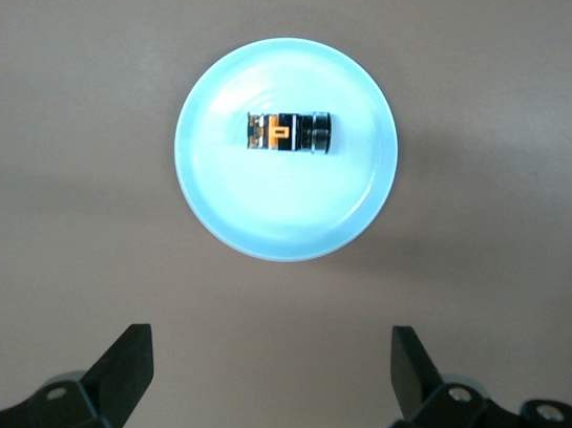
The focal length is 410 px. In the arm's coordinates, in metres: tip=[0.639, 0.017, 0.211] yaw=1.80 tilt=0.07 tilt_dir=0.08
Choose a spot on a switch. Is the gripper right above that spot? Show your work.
Switch: pixel (289, 133)
Going straight down, the gripper lands at: (287, 230)
Error right in the picture ≈ 0.003 m
Error up in the picture ≈ 0.084 m
Picture right, in the arm's axes = (cos(yaw), sin(yaw)) = (cos(1.80), sin(1.80)) = (-0.227, 0.974)
Picture up, in the arm's axes = (-sin(yaw), cos(yaw)) = (-0.974, -0.227)
Move = error right × picture right + error up × picture up = 0.003 × (-0.227, 0.974) + 0.084 × (-0.974, -0.227) = (-0.082, -0.016) m
New position = tip + move = (0.639, 0.017) + (-0.082, -0.016) = (0.557, 0.001) m
Distance to move = √((-0.082)² + (-0.016)²) = 0.084 m
Lined up (within 0.02 m)? 0.084 ≥ 0.02, so no
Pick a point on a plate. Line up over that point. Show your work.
Plate: pixel (274, 222)
Going straight down, the gripper lands at: (287, 230)
Error right in the picture ≈ -0.012 m
Error up in the picture ≈ 0.007 m
Picture right, in the arm's axes = (cos(yaw), sin(yaw)) = (cos(1.80), sin(1.80)) = (-0.227, 0.974)
Picture up, in the arm's axes = (-sin(yaw), cos(yaw)) = (-0.974, -0.227)
Move = error right × picture right + error up × picture up = -0.012 × (-0.227, 0.974) + 0.007 × (-0.974, -0.227) = (-0.004, -0.013) m
New position = tip + move = (0.639, 0.017) + (-0.004, -0.013) = (0.635, 0.004) m
Distance to move = √((-0.004)² + (-0.013)²) = 0.014 m
Lined up already (within 0.02 m)? 0.014 < 0.02, so yes
